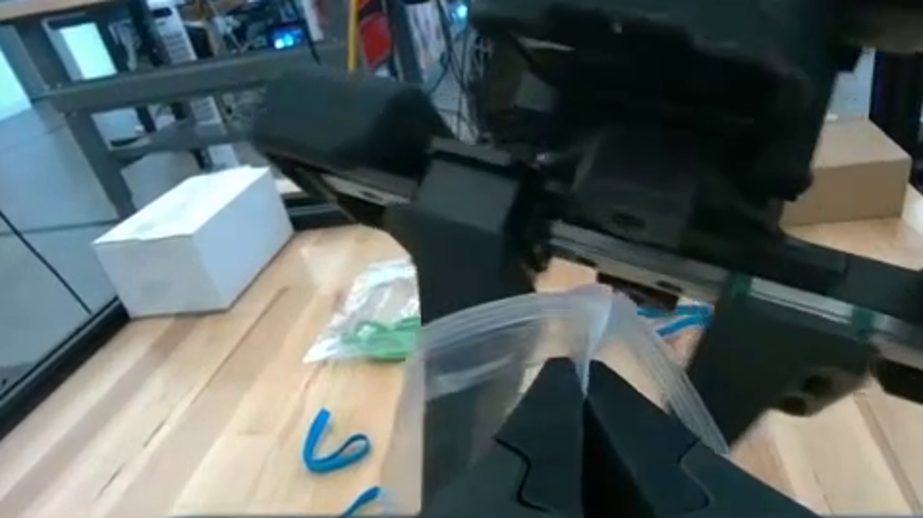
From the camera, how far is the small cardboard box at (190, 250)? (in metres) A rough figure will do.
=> 0.54 m.
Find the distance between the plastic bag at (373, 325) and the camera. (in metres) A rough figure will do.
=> 0.50 m.
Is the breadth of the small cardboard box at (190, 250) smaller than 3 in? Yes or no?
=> No.
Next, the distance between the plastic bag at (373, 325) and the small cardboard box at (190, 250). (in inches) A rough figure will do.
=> 7 in.
